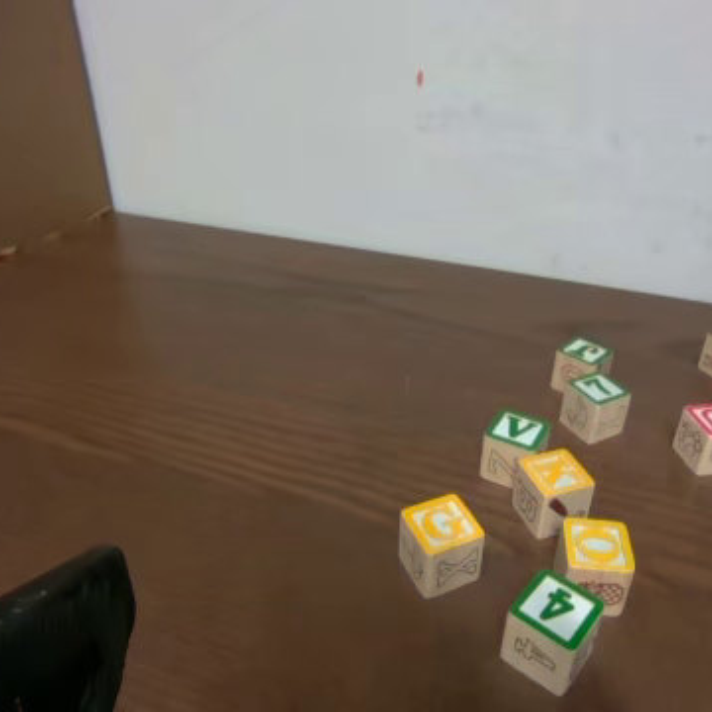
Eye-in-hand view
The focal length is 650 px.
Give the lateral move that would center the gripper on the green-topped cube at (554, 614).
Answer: right by 4.9 centimetres
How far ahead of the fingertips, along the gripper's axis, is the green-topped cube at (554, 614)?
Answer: 11.4 centimetres
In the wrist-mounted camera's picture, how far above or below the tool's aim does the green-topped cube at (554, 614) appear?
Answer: down by 13.3 centimetres
